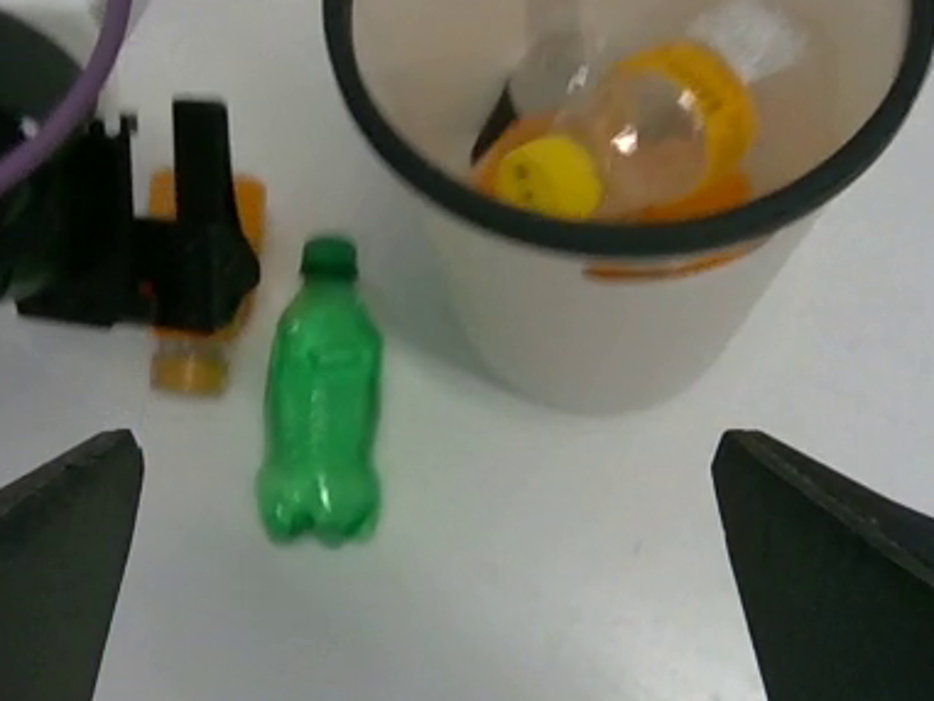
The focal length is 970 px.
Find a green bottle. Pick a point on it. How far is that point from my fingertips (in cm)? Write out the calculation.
Where the fingertips would meet: at (423, 455), depth ≈ 14.9 cm
Green bottle: at (319, 420), depth ≈ 47.5 cm
Ahead = object depth - fingertip depth = 47.5 - 14.9 = 32.6 cm
Right of the fingertips ≈ -5.5 cm
Down from the fingertips ≈ 3.4 cm
Distance = √(ahead² + right² + down²) = √(32.6² + (-5.5)² + 3.4²) = 33.2 cm
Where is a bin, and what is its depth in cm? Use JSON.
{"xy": [618, 334], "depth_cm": 36.1}
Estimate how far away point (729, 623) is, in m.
0.456
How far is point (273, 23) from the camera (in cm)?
62.0
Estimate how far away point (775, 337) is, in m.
0.506
